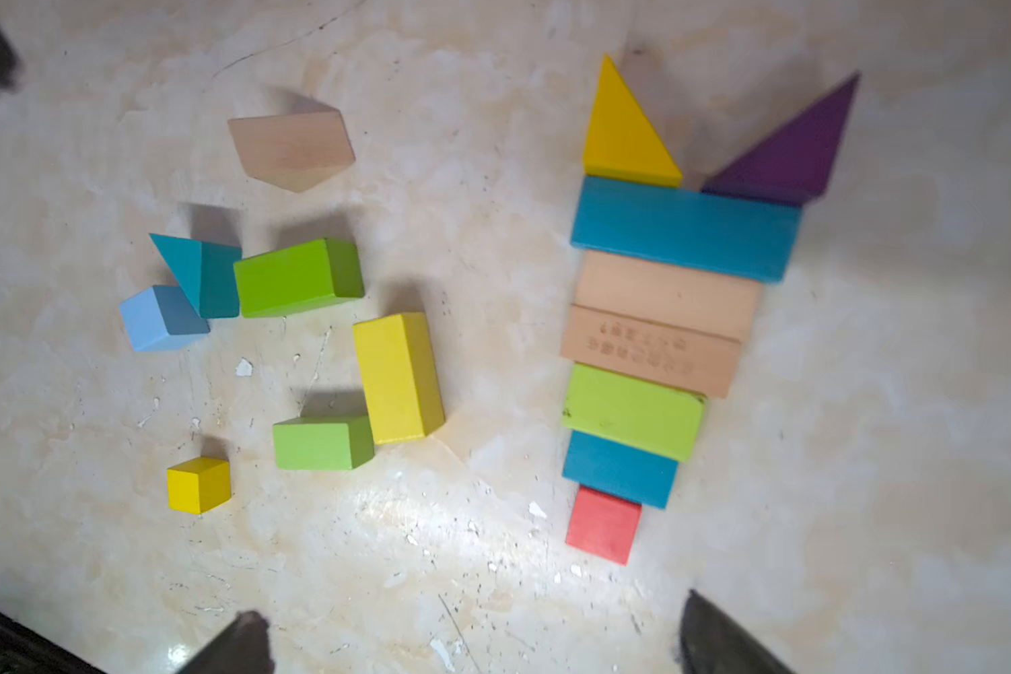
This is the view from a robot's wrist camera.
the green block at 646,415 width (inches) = 1.2
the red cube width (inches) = 1.2
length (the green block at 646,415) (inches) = 2.3
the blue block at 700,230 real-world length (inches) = 3.5
